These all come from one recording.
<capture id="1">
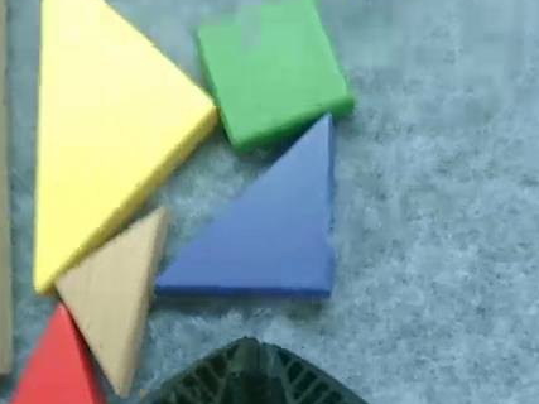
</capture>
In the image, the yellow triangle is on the left.
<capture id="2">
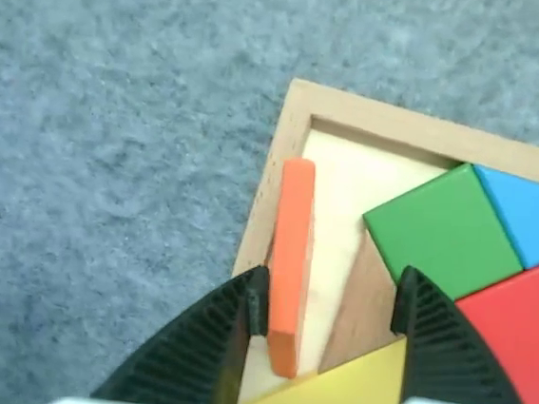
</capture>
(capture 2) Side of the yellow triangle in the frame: right.
